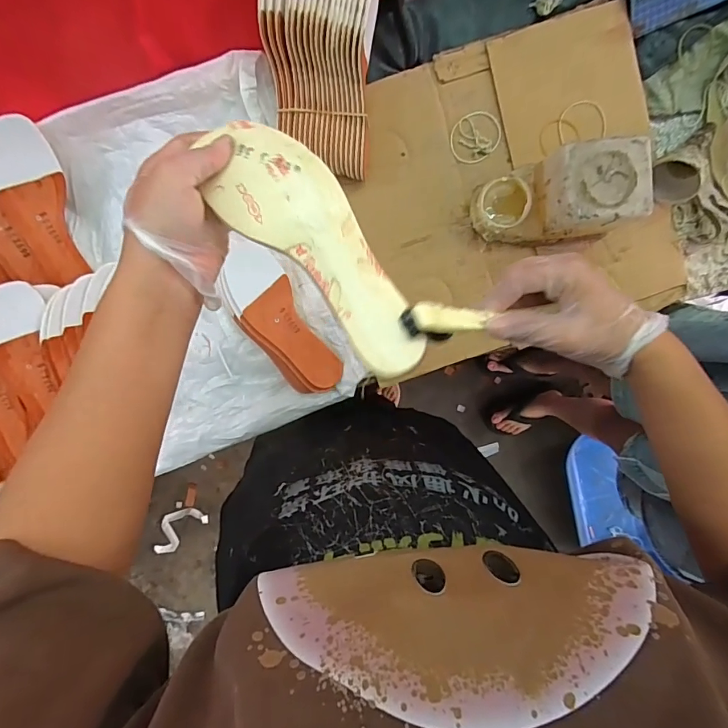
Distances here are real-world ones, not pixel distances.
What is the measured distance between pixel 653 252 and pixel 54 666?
2.735 feet

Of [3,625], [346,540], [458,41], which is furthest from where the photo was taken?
[458,41]

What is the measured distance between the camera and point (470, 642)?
0.648ft

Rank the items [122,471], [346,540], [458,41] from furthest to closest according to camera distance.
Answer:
[458,41] → [346,540] → [122,471]

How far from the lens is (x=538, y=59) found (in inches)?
25.25

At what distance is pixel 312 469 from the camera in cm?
48.4

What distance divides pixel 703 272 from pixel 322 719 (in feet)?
2.728

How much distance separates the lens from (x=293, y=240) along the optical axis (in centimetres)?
31.4

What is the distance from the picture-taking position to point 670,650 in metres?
0.185

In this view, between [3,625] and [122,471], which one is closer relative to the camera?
[3,625]

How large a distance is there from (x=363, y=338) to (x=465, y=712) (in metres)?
0.220

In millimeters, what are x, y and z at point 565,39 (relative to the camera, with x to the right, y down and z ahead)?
(292, -471, 637)

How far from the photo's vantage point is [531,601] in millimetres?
208

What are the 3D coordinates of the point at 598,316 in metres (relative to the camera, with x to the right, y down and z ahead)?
(0.171, -0.035, 0.320)

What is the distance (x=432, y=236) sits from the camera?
0.667 m

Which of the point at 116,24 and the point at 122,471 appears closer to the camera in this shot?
the point at 122,471

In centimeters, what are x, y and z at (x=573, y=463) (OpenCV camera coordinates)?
(68.4, 32.6, 143.6)

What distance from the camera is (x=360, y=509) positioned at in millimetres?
367

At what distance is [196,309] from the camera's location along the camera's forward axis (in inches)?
12.22

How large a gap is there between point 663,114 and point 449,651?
819 millimetres

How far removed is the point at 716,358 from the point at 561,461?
81.8 cm

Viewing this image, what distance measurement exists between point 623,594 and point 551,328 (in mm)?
180

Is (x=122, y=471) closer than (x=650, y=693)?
No
